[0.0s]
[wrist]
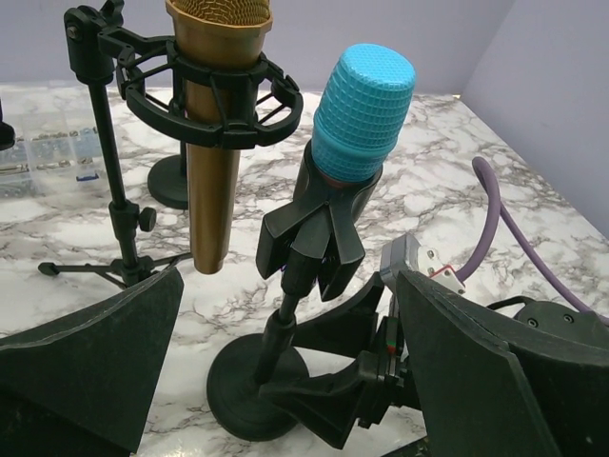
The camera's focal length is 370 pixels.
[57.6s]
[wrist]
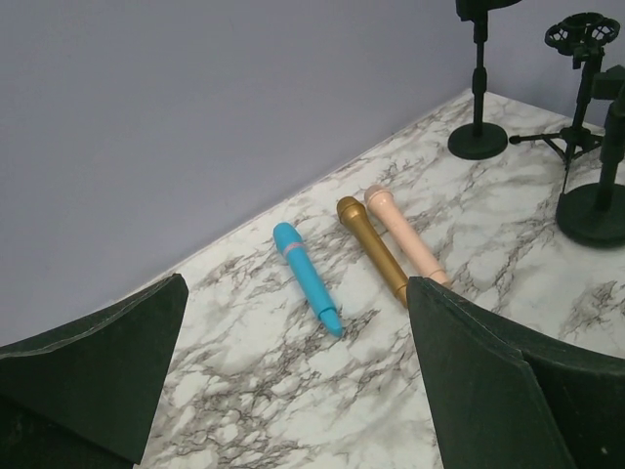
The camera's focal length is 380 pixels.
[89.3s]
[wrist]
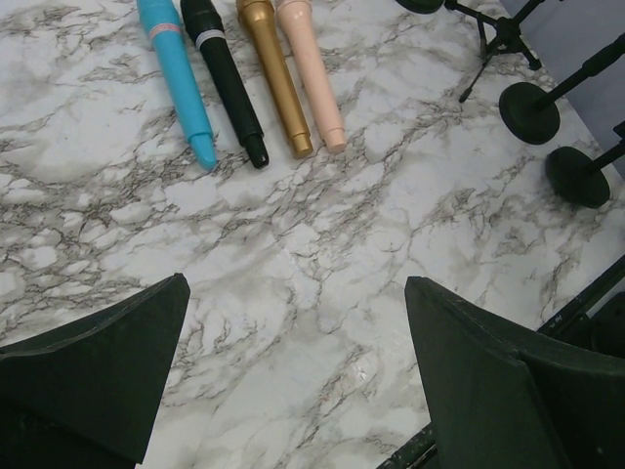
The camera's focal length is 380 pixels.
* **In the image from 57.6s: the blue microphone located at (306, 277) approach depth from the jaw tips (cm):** 25.0
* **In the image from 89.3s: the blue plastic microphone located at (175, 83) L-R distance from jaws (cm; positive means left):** 15.1
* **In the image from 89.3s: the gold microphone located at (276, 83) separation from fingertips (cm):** 38.7
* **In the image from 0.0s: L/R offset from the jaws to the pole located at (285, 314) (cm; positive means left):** 0.9
